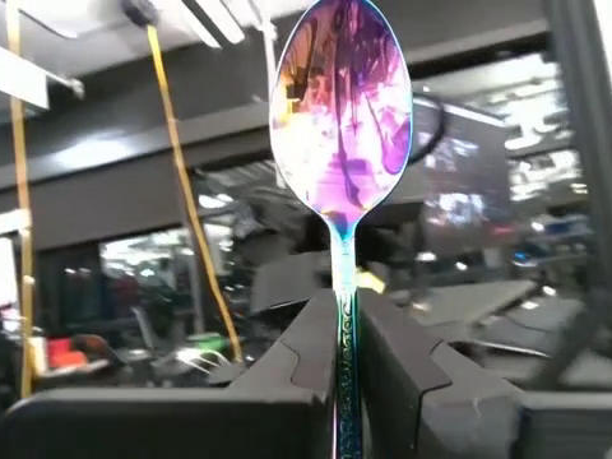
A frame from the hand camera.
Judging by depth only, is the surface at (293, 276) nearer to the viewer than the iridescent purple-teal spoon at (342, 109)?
no
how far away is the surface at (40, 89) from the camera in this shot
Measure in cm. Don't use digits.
three hundred five centimetres
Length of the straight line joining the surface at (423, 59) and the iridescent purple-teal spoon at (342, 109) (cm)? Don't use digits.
two hundred forty-nine centimetres
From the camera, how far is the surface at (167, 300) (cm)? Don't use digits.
three hundred eighteen centimetres
